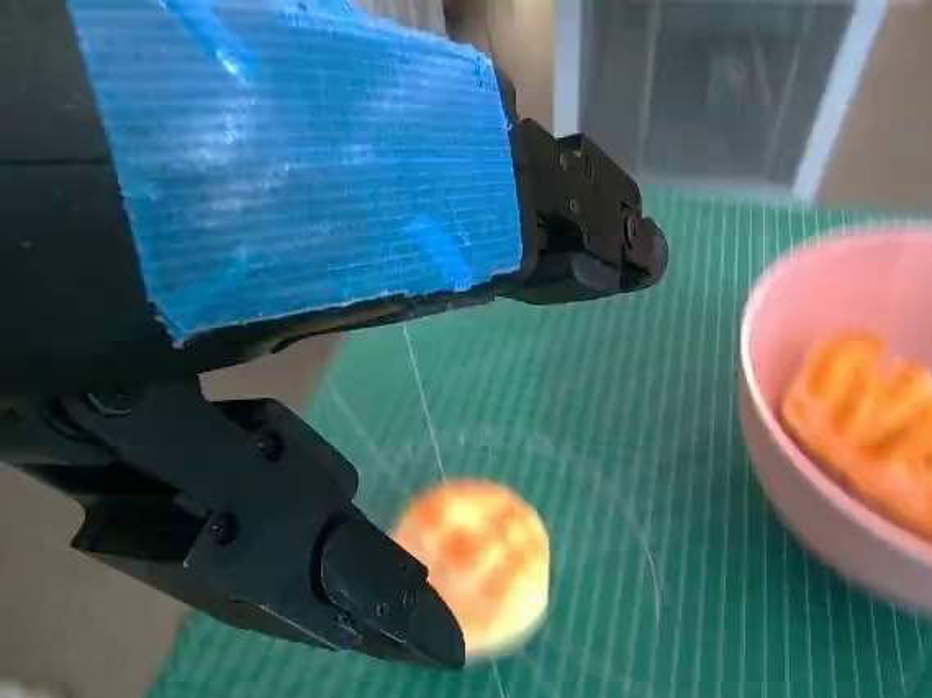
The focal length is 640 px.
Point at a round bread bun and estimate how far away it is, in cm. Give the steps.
Position in the image: (482, 541)
Endpoints: (442, 485), (529, 633)
Size in the image = √((529 - 442)² + (633 - 485)²) = 172 px
Actual size ≈ 7.5 cm
Distance = focal length · actual size / size in the image = 640 · 7.5 / 172 = 27.9 cm
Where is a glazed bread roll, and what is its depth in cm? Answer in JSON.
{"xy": [868, 410], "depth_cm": 29.2}
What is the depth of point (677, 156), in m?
1.524
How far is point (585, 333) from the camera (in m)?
0.408
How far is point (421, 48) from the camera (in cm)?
7.0
